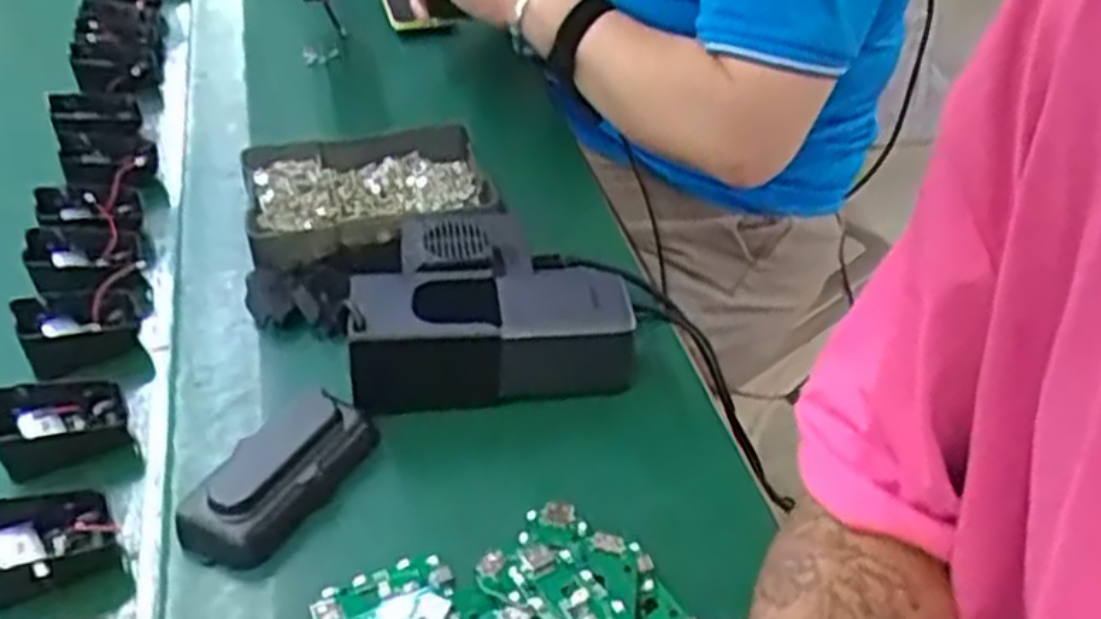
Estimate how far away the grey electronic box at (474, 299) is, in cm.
59.4
